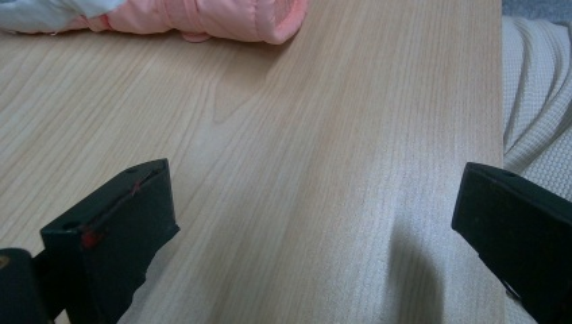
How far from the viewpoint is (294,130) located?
0.136m

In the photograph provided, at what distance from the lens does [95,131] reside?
0.458ft

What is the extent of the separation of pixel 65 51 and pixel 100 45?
0.020m

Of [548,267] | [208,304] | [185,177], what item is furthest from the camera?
[185,177]

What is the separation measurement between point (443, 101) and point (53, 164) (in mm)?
185

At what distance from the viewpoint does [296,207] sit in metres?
0.118

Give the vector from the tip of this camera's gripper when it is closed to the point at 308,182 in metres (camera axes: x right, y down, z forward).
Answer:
(0.000, 0.001, 0.010)

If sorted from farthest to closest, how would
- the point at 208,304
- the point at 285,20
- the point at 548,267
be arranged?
1. the point at 285,20
2. the point at 208,304
3. the point at 548,267

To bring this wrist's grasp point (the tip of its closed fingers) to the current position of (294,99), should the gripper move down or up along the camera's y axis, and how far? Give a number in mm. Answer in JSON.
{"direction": "up", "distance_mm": 39}

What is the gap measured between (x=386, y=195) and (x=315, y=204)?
0.030 meters

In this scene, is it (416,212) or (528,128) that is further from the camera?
(528,128)

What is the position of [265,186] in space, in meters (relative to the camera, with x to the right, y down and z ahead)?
(-0.009, 0.010, 0.123)

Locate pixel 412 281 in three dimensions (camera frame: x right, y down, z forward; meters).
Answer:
(0.045, 0.042, 0.104)

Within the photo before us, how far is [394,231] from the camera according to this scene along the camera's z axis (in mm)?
112

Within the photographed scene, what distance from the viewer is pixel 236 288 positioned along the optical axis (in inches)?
4.11

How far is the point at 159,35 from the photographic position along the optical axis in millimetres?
172

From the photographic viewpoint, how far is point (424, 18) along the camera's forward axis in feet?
0.564

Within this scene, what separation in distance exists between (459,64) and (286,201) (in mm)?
119

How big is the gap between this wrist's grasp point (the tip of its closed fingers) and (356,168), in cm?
2.5

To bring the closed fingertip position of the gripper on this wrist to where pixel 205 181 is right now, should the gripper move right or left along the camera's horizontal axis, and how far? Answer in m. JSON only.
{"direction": "left", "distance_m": 0.044}

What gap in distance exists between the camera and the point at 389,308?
3.92 inches

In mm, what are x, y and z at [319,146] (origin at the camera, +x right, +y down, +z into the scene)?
(15, -7, 132)

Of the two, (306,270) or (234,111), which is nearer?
(306,270)

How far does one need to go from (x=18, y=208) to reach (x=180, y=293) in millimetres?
81

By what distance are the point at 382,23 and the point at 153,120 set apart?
5.45 inches

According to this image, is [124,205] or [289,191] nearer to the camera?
[124,205]

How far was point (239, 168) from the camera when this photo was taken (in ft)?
0.419
